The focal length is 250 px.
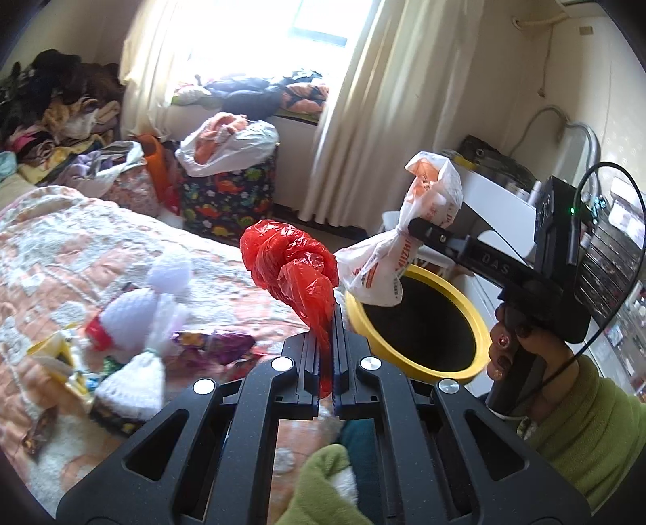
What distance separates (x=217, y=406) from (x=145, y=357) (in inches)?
6.77

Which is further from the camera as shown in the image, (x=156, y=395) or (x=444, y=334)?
(x=444, y=334)

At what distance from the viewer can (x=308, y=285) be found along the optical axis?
107mm

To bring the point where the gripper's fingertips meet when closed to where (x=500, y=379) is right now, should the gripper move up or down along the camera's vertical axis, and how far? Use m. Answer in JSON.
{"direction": "down", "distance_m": 0.066}

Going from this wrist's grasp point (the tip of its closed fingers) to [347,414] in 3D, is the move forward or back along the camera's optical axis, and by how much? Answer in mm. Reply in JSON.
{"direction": "back", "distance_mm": 64}

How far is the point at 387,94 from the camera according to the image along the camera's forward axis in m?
1.058

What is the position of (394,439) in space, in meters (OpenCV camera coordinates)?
(0.017, 0.044, 0.046)

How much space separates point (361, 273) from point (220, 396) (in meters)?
0.205

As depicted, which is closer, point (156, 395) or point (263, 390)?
point (263, 390)

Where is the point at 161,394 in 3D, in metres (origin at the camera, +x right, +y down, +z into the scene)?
(-0.129, 0.110, 0.145)

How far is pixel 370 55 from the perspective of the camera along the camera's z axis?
924 mm

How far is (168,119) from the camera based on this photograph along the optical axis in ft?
4.098

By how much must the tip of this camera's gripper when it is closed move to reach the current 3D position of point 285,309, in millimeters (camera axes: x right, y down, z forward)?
(-50, 36, 196)

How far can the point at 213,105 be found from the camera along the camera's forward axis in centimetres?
124.1

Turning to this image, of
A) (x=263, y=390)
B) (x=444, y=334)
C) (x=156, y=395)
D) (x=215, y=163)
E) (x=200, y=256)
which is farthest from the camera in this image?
(x=215, y=163)

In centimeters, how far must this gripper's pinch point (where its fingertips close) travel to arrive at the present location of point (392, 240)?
13.5

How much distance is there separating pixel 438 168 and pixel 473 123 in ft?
4.647

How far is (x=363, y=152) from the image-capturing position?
1.233 meters

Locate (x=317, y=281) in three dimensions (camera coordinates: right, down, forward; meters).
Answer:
(-0.002, 0.011, 0.109)

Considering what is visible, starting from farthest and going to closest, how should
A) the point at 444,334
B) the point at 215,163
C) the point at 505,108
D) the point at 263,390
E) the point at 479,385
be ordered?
1. the point at 505,108
2. the point at 215,163
3. the point at 479,385
4. the point at 444,334
5. the point at 263,390

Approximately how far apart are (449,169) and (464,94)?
4.523ft

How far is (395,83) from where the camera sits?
40.79 inches

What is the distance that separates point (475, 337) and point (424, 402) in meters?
0.394

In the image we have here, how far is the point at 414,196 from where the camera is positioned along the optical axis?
0.214 metres

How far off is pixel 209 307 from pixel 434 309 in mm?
419

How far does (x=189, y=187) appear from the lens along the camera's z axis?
1.057 m

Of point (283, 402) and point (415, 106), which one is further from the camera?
point (415, 106)
